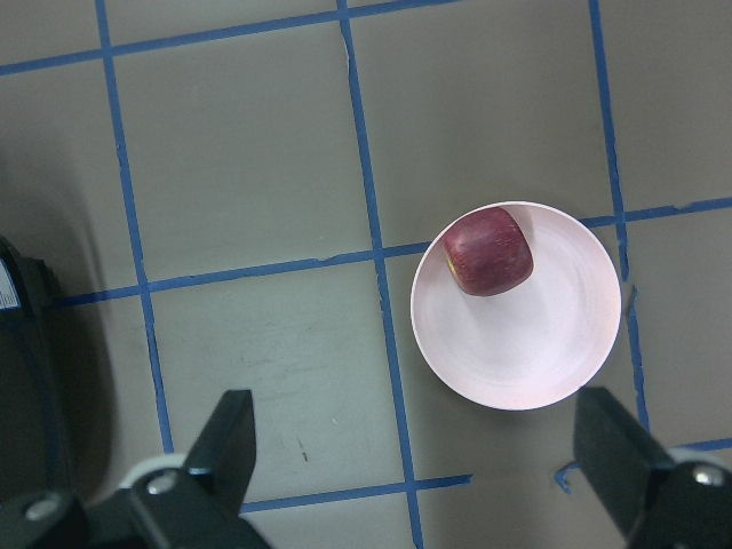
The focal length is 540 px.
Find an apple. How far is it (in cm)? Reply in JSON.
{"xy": [486, 246], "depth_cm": 44.8}
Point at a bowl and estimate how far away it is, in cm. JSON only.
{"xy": [515, 349], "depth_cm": 52.4}
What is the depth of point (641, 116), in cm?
51.8
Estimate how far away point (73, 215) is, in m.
0.531
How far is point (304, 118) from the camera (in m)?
0.523
